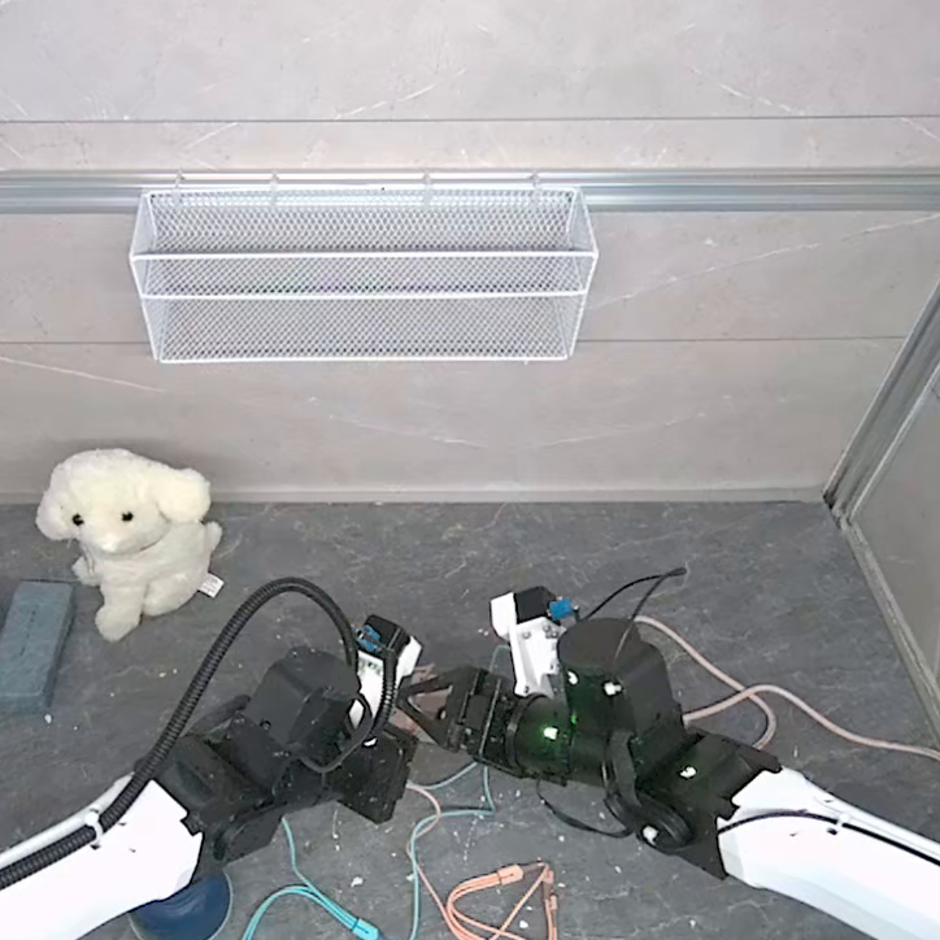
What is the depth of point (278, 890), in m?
0.897
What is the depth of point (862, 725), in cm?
101.8
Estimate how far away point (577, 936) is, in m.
0.878
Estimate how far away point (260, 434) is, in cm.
119.6
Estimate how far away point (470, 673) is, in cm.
72.0
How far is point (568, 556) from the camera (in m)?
1.176
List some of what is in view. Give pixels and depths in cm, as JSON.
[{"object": "grey blue sponge block", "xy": [37, 625], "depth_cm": 106.7}, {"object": "white wire mesh basket", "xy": [277, 290], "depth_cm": 95.6}]
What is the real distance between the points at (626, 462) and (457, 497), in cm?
22.4
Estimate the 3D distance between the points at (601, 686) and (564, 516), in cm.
63.8
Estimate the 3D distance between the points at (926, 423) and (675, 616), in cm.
37.6
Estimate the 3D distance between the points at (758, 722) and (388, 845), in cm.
42.9
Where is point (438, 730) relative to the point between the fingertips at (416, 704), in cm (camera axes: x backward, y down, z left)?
7.7, 1.0, -1.1
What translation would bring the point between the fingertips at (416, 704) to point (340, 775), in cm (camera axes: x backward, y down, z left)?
11.1, 3.8, 6.3
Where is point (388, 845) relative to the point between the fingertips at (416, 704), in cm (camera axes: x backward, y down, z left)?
-12.9, 15.6, 1.7
